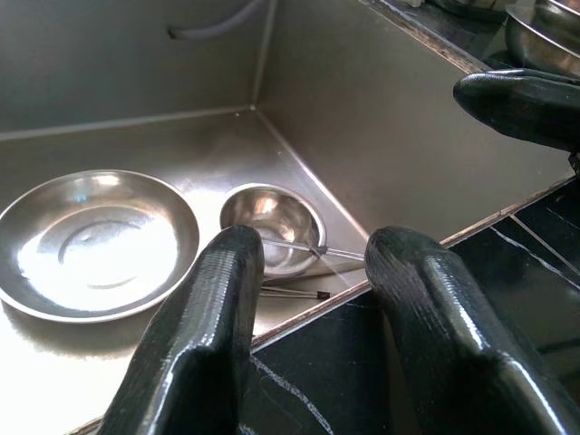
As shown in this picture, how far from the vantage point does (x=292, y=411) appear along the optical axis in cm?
8.1

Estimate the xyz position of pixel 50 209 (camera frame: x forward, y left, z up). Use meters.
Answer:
(0.363, 0.245, 0.007)

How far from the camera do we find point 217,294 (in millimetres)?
64

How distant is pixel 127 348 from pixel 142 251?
10.2 centimetres

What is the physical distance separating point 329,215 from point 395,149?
12.9 centimetres

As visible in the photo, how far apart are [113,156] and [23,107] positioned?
10.5cm

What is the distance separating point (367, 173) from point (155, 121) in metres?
0.30

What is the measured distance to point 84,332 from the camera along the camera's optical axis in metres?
0.32

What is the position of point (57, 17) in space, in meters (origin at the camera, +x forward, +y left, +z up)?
(0.366, 0.241, 0.203)

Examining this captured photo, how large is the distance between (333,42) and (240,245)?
16.02 inches

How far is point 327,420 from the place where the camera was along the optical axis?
0.08 m

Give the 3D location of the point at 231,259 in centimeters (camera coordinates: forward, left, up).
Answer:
(7.2, 1.2, -0.8)

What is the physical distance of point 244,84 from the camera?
561 mm

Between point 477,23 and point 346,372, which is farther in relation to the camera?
point 477,23

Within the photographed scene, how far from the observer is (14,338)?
0.979 ft

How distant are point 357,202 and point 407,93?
0.501ft

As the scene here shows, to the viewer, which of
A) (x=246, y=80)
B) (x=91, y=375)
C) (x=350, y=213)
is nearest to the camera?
(x=91, y=375)

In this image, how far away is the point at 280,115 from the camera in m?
0.54

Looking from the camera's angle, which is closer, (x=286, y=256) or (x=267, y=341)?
(x=267, y=341)

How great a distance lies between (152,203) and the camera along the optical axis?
0.41m

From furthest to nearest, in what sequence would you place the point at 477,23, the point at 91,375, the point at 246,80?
the point at 246,80
the point at 477,23
the point at 91,375

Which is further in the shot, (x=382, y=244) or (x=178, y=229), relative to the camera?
(x=178, y=229)

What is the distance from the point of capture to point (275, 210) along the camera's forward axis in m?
0.44
